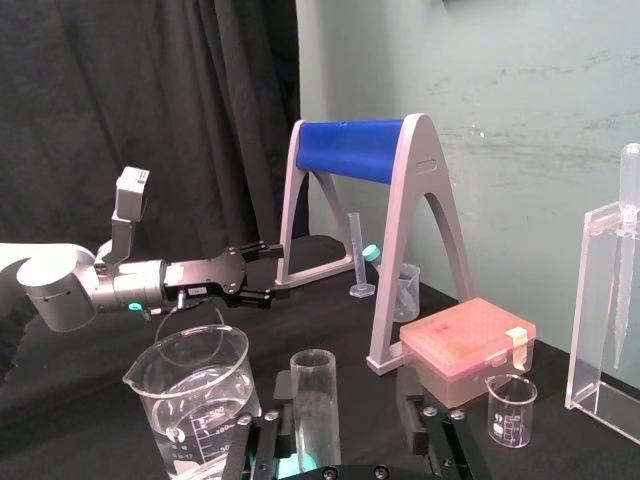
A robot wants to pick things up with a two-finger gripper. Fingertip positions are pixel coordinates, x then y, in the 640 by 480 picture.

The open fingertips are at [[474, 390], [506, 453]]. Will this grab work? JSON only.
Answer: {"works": false, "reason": "blocked"}

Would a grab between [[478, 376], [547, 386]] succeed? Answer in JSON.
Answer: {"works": false, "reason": "misses"}

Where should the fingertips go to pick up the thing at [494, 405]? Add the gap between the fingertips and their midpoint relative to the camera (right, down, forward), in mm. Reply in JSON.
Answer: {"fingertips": [[472, 407], [548, 422]], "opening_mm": 61, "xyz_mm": [164, 149, 345]}

